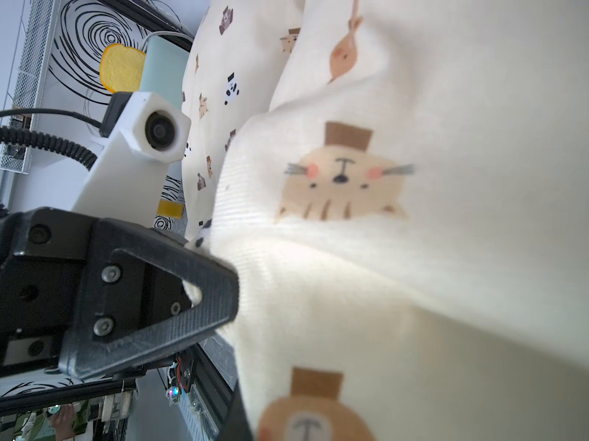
From where this photo was taken, how far away is the spot at (283, 381)?
A. 303 millimeters
B. 71 millimeters
C. 146 millimeters
D. 627 millimeters
B.
From where this photo was taken, how far away is the spot at (252, 71)?
A. 122 millimeters
B. 494 millimeters
C. 991 millimeters
D. 246 millimeters
D.
From where this photo was taken, how far away is the spot at (487, 150)?
A. 94 millimeters
B. 58 millimeters
B.
From where this photo was taken, how far away is the spot at (240, 417)?
A. 42 millimeters
B. 61 millimeters
B.
From where this photo was taken, how far away is the spot at (291, 171)?
A. 292 millimeters
B. 77 millimeters
C. 150 millimeters
D. 568 millimeters
B.
